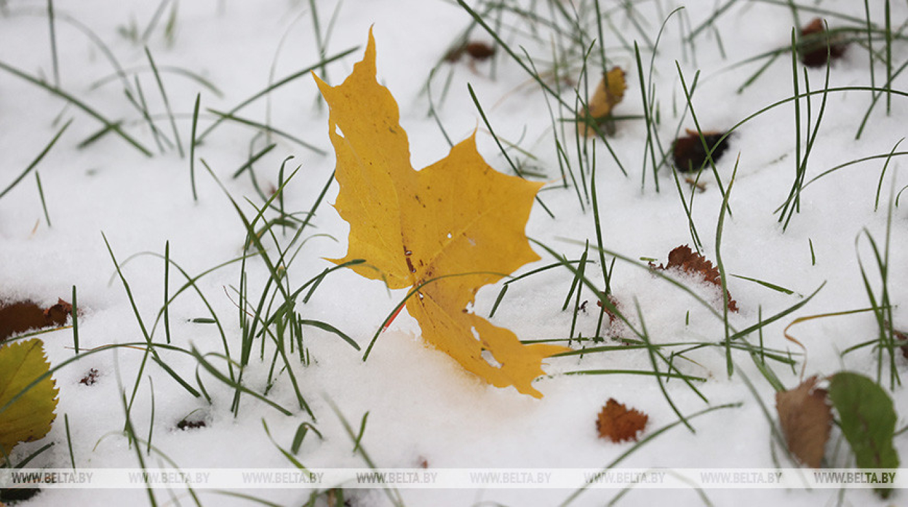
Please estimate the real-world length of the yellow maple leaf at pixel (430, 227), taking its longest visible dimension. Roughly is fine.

14 cm

